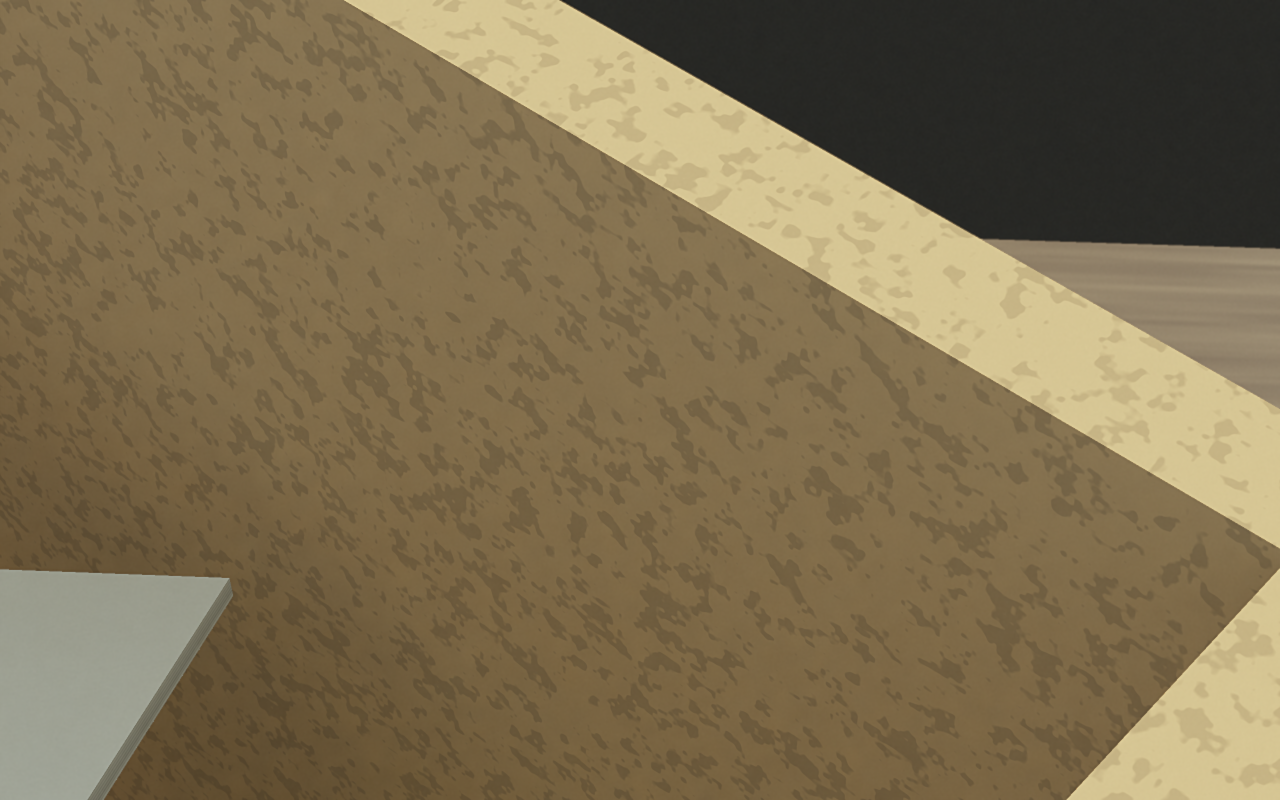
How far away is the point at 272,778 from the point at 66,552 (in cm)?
4.0

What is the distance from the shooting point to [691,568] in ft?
1.261

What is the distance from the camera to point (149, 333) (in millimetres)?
433

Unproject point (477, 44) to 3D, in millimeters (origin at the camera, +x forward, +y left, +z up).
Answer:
(361, 16, 34)

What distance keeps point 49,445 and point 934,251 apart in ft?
0.531

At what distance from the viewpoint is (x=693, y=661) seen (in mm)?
395

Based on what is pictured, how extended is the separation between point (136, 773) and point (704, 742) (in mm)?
132

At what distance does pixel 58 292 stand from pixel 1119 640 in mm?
154

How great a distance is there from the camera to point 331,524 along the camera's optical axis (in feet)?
1.413

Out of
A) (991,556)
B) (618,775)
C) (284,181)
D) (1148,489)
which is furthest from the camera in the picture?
(618,775)

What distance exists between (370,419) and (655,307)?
0.060 meters

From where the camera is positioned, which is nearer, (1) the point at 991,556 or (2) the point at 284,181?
(1) the point at 991,556

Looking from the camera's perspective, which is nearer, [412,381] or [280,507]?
[412,381]

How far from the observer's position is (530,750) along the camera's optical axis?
0.431m

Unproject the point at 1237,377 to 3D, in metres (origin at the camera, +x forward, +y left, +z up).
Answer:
(0.634, -0.102, 0.004)

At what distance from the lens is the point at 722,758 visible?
0.403 m

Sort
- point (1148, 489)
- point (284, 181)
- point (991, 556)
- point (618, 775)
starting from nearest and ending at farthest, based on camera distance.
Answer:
point (1148, 489)
point (991, 556)
point (284, 181)
point (618, 775)

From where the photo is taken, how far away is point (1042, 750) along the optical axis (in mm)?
362

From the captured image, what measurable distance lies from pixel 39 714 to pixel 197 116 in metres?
0.068

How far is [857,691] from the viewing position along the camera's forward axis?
0.377 m

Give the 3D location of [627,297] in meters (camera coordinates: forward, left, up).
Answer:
(0.363, 0.001, 0.010)

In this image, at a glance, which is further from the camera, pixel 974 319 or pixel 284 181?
pixel 284 181

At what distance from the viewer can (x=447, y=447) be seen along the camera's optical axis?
0.403 meters
